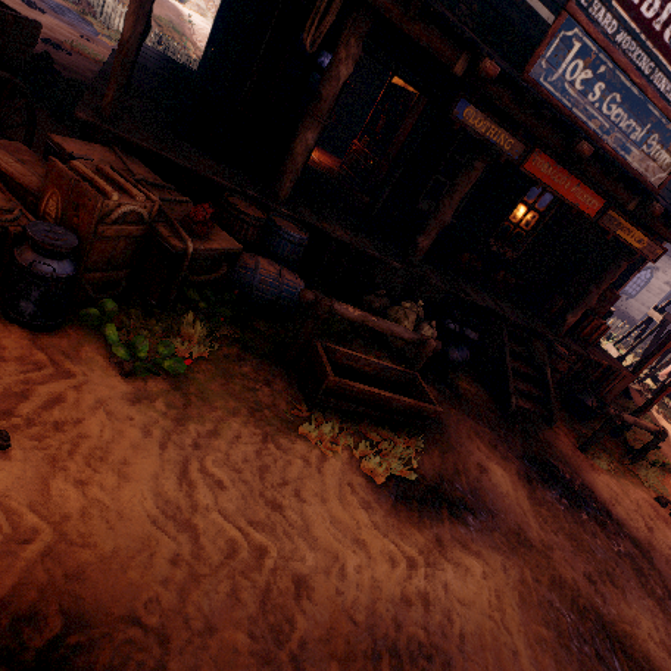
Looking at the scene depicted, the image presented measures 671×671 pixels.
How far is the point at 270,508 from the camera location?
3.44 meters

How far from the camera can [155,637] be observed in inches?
90.4

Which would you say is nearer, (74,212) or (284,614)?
(284,614)

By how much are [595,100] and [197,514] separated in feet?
24.3

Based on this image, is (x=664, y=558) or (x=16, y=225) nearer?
(x=16, y=225)

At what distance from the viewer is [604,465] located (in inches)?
319

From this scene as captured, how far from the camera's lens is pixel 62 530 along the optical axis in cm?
250

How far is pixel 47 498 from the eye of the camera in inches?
104

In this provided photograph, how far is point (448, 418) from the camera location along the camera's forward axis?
644 centimetres

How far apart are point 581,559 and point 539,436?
8.94 feet

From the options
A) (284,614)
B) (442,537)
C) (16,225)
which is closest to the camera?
(284,614)

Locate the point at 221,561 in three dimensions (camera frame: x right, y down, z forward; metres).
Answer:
(-0.73, 1.45, 2.86)

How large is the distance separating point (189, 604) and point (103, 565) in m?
0.52

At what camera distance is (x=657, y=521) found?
24.1 ft

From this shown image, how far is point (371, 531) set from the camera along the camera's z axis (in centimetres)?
378

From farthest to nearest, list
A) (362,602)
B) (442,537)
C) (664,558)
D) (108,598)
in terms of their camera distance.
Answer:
(664,558), (442,537), (362,602), (108,598)

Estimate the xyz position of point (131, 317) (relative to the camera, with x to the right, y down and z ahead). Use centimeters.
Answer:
(-187, -15, 427)

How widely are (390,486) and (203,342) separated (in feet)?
7.64

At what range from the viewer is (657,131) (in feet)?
24.7

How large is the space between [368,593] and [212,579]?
1.20 m

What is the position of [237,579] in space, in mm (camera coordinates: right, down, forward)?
(-621, 1547, 2815)

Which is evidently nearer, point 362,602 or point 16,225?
point 362,602

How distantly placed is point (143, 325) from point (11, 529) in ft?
7.66
